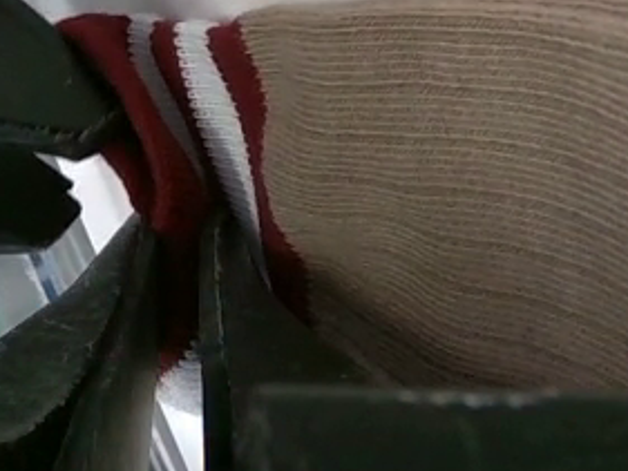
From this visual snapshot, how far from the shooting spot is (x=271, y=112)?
12.1cm

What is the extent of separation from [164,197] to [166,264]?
0.010 meters

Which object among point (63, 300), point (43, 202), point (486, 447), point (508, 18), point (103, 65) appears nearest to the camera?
point (486, 447)

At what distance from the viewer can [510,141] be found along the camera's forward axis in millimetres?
91

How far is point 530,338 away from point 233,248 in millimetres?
45

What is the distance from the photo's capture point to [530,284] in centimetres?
9.7

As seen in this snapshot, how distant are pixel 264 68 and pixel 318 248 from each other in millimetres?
26

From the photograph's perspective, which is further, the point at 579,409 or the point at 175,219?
the point at 175,219

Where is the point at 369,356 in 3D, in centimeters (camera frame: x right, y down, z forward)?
(0.7, 1.6, 12.5)

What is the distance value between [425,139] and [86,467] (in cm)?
5.4

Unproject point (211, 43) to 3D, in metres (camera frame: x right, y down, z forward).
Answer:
(-0.015, -0.028, 0.123)

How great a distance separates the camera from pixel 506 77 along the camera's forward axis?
0.087 meters

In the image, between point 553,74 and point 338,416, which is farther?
point 553,74

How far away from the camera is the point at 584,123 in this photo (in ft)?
0.267

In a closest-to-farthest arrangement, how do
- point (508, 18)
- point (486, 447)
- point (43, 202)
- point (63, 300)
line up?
point (486, 447) → point (508, 18) → point (63, 300) → point (43, 202)

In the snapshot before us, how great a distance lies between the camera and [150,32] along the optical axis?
13.3cm

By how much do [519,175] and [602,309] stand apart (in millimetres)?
15

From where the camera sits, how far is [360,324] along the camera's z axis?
12.3cm

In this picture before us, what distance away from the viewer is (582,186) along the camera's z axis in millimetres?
85

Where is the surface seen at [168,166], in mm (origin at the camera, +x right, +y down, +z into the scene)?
(-22, -10, 131)

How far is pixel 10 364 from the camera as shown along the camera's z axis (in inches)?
3.30

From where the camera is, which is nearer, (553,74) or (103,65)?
(553,74)
